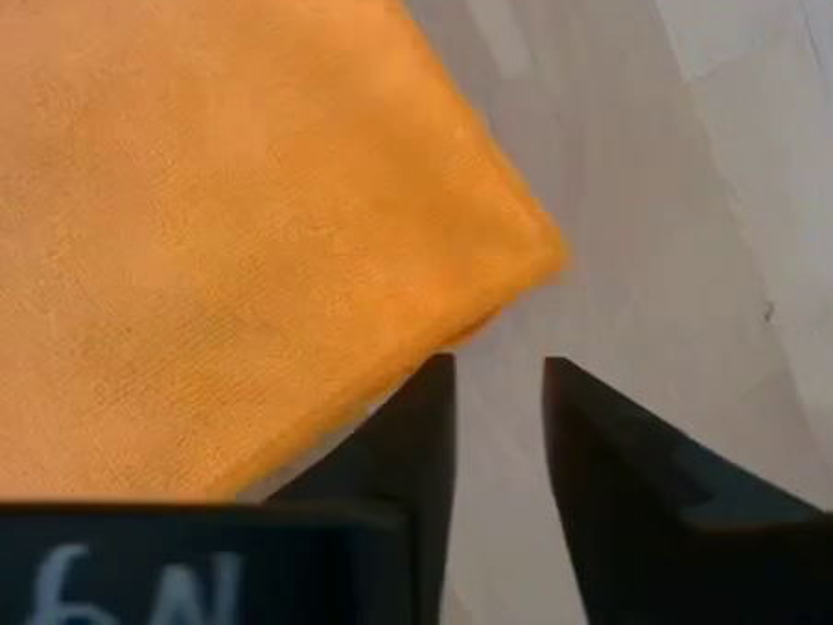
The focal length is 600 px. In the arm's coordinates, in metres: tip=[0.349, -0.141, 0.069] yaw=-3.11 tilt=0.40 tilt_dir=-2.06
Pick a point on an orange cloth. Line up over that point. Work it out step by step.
Orange cloth: pixel (198, 212)
Spot straight below the gripper: (430, 352)
Gap right in the image ≈ -0.065 m
Gap up in the image ≈ 0.039 m
Image right, in the arm's axes = (cos(yaw), sin(yaw)) = (cos(-3.11), sin(-3.11)) = (-1.000, -0.032)
Image up, in the arm's axes = (-sin(yaw), cos(yaw)) = (0.032, -1.000)
Move = gap right * image right + gap up * image up = -0.065 * (-1.000, -0.032) + 0.039 * (0.032, -1.000) = (0.066, -0.037) m
Goal = tip + move = (0.349, -0.141) + (0.066, -0.037) = (0.415, -0.178) m
Distance to move = sqrt(0.066^2 + (-0.037)^2) = 0.076 m
Lined up already (within 0.02 m)? 0.076 >= 0.02, so no
